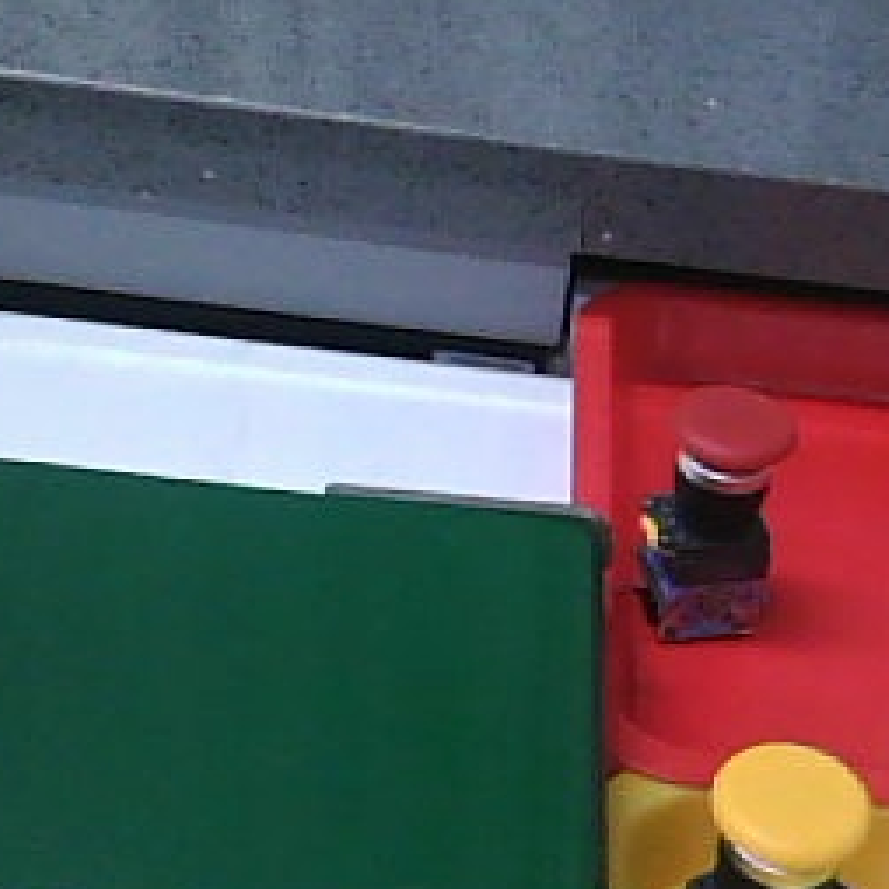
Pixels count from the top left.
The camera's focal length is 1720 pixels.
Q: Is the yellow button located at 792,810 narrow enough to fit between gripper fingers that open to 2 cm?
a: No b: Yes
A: a: No
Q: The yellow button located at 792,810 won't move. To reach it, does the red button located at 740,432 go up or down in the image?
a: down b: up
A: a: down
